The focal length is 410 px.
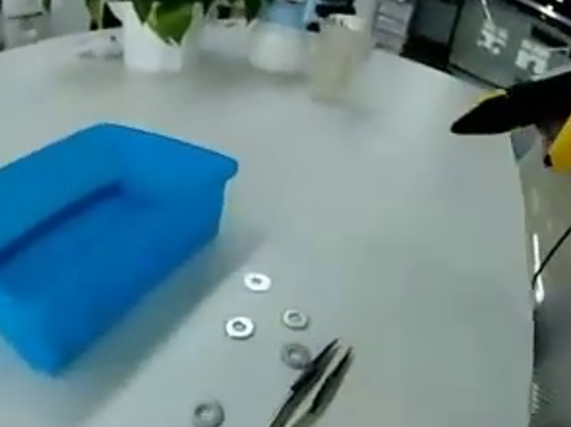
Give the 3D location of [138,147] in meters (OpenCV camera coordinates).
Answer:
(-0.106, -0.052, 0.287)

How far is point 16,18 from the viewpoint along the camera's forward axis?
2.110m

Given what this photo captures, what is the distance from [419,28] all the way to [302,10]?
560.9 centimetres

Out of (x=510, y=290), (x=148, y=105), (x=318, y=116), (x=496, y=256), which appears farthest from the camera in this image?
(x=318, y=116)

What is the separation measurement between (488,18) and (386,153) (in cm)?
607.5

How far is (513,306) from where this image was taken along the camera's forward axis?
286mm

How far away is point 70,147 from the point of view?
0.848ft

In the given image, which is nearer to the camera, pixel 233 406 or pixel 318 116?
pixel 233 406

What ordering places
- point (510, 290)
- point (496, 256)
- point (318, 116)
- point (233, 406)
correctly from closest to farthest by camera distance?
1. point (233, 406)
2. point (510, 290)
3. point (496, 256)
4. point (318, 116)

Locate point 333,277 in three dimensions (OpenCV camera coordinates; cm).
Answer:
(3.2, 4.2, 26.7)

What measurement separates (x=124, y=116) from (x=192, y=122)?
0.083 meters

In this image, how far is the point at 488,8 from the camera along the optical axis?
491.6cm

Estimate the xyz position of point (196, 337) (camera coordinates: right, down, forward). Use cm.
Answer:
(-4.6, 6.4, 20.2)

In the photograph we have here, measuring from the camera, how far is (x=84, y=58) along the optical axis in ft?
2.350

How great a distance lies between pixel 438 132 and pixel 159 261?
1.843 feet

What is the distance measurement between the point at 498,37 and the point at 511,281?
20.345 feet

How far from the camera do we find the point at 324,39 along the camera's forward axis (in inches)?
22.32

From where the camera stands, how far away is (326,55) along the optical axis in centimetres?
57.2

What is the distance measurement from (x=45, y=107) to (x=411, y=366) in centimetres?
51.5

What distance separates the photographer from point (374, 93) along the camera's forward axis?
2.520 ft

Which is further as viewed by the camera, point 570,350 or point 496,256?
point 496,256

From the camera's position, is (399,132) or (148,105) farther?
(399,132)

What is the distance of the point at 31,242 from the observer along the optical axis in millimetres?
232
